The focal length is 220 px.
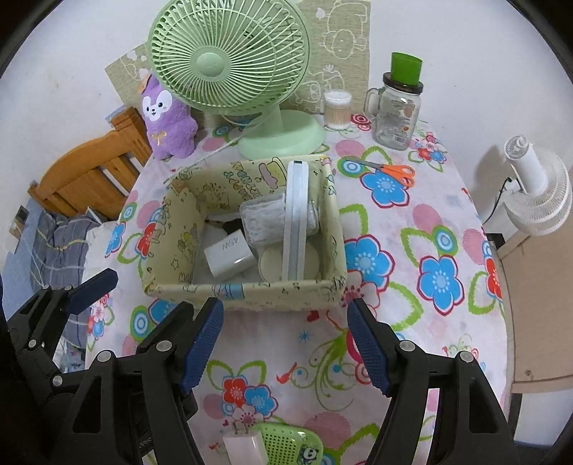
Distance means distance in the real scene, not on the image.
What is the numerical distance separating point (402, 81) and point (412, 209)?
211mm

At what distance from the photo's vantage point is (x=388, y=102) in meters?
0.28

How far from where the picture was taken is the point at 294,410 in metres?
0.20

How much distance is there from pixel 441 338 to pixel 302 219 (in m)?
0.23

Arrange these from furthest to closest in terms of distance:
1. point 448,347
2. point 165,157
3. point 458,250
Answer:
point 165,157 → point 458,250 → point 448,347

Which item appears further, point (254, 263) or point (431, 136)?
point (431, 136)

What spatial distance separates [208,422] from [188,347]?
0.23 meters

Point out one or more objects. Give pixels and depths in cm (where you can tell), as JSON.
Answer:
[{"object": "clear plastic box", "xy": [263, 222]}, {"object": "white fan", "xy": [537, 193]}, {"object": "yellow cartoon-print fabric box", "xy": [335, 214], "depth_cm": 19.5}, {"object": "green fan", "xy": [229, 60], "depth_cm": 17.4}, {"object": "round cream disc", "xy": [272, 266], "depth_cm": 26.3}, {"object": "white charger", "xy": [229, 254], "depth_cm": 26.2}]

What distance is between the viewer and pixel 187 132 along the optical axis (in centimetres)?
39.2

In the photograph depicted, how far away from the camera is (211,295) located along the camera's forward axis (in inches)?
6.92

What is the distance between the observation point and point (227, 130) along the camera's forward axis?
1.496ft

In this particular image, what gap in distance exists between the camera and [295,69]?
20.0 centimetres

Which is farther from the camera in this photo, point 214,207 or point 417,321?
point 214,207

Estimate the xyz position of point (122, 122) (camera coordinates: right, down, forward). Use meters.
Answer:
(-0.412, -0.311, 0.380)

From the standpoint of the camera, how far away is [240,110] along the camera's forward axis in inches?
10.83

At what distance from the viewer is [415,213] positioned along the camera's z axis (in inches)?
11.43

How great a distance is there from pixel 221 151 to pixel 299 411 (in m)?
0.47

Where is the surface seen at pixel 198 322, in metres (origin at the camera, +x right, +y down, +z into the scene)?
(-0.040, 0.036, 0.092)
